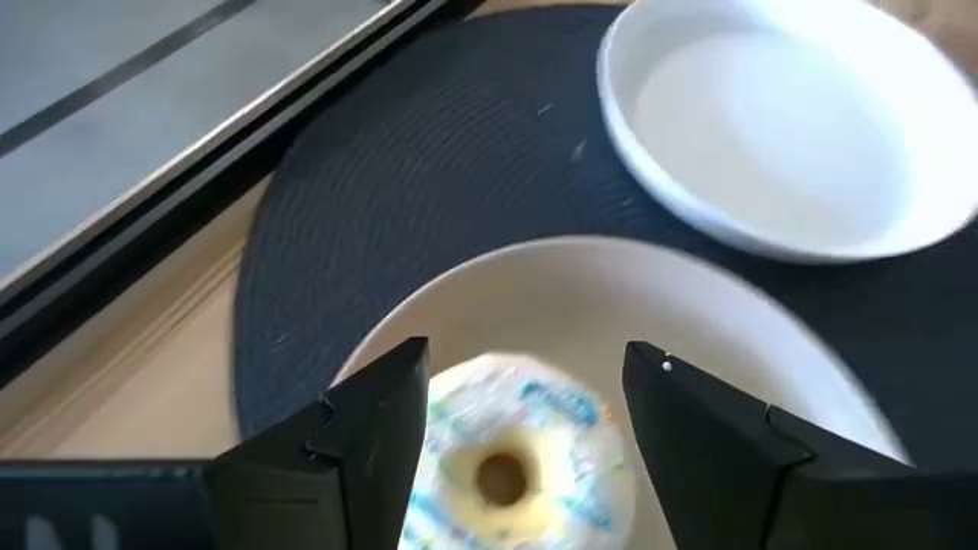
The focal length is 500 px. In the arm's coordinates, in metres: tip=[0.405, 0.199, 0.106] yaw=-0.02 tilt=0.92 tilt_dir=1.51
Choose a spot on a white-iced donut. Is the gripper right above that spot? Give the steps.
White-iced donut: at (505, 465)
Where the gripper would land: (515, 436)
Offset right in the picture: about -0.004 m
Offset up in the picture: about -0.008 m
Picture right, in the arm's axes = (cos(yaw), sin(yaw)) = (cos(-0.02), sin(-0.02)) = (1.000, -0.020)
Picture up, in the arm's axes = (-sin(yaw), cos(yaw)) = (0.020, 1.000)
Move = offset right * picture right + offset up * picture up = -0.004 * (1.000, -0.020) + (-0.008) * (0.020, 1.000) = (-0.004, -0.008) m
New position = tip + move = (0.405, 0.199) + (-0.004, -0.008) = (0.401, 0.191) m
Length of the move = sqrt((-0.004)^2 + (-0.008)^2) = 0.009 m
Lined up (within 0.02 m)? 0.009 < 0.02, so yes
